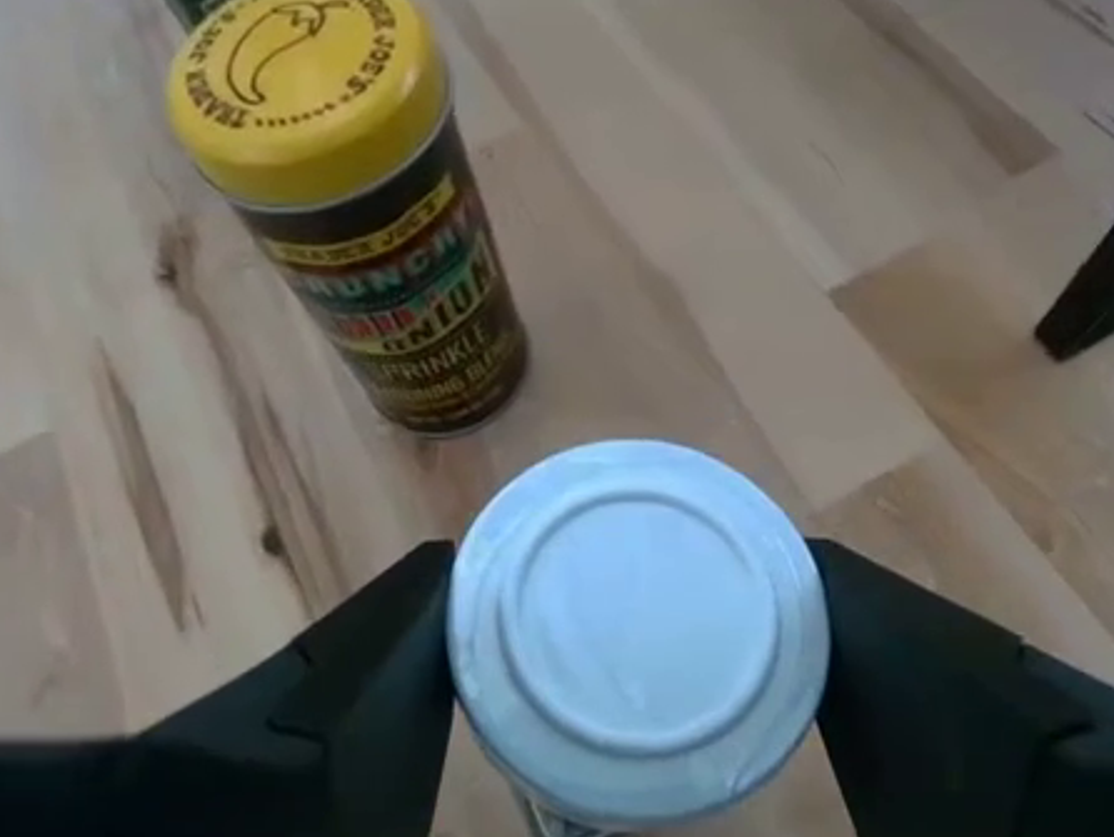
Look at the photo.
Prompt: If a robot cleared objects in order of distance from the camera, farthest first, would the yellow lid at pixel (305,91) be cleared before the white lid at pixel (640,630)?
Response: Yes.

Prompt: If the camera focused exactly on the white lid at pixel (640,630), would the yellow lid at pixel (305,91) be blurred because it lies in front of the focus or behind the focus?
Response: Behind the focus.

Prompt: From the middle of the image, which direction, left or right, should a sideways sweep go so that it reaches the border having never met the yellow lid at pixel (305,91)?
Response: Right.

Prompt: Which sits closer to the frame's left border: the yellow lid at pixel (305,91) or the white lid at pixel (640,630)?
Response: The yellow lid.

